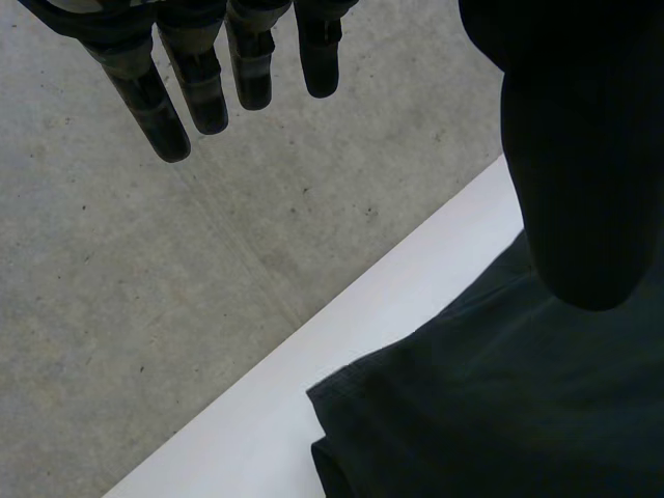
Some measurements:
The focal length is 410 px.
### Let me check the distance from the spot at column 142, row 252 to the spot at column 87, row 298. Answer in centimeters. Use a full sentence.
Measured in 3D, the distance from the spot at column 142, row 252 to the spot at column 87, row 298 is 8.9 centimeters.

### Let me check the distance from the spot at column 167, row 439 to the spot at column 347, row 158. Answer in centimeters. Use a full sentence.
Measured in 3D, the distance from the spot at column 167, row 439 to the spot at column 347, row 158 is 50.3 centimeters.

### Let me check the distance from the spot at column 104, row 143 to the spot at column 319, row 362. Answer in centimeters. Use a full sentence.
Measured in 3D, the distance from the spot at column 104, row 143 to the spot at column 319, row 362 is 40.9 centimeters.

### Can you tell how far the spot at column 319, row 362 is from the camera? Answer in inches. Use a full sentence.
The spot at column 319, row 362 lies at roughly 18.6 inches from the camera.

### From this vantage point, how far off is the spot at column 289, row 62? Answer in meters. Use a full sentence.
Looking through the camera, the spot at column 289, row 62 is about 0.651 meters away.

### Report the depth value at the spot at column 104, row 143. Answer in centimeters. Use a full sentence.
Seen from the camera, the spot at column 104, row 143 lies at a depth of 54.6 centimeters.

